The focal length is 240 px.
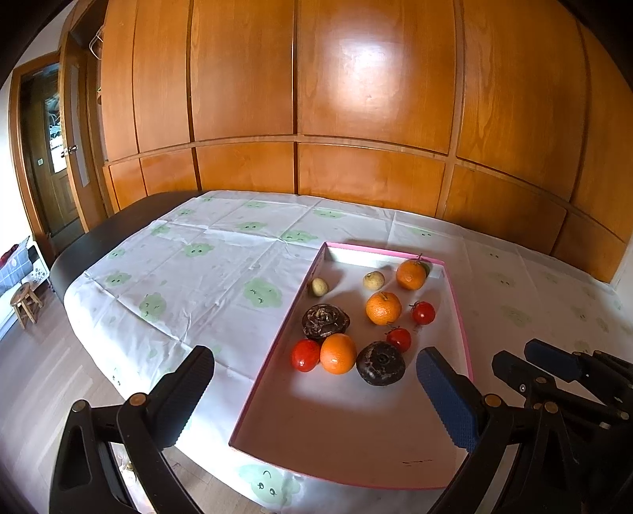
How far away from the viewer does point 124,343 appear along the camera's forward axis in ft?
0.770

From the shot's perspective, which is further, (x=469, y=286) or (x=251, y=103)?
(x=251, y=103)

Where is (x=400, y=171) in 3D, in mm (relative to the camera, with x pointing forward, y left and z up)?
(517, -203, 250)

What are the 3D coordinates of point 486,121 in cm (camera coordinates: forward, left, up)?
(35.9, -38.5, 34.8)

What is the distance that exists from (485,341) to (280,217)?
43.9cm

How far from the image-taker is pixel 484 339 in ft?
0.825

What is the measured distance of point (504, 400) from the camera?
0.179 metres

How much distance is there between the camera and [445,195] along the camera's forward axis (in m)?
0.507

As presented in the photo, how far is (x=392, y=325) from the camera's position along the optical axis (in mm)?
269

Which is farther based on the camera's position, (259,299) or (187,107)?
(187,107)

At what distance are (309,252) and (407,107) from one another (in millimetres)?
403

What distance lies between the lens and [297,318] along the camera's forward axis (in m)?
0.272

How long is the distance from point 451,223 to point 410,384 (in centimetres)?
45.3

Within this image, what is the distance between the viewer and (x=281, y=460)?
0.152 m

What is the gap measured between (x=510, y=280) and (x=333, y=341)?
38.4cm

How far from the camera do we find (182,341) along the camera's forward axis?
245 mm

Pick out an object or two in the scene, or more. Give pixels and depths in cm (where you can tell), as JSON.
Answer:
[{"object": "shallow pink-rimmed tray", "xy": [438, 342]}, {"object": "dark wrinkled fruit", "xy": [380, 362], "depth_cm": 20.2}, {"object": "tomato", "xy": [305, 355], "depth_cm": 21.2}]

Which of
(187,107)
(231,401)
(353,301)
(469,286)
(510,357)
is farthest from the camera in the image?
(187,107)
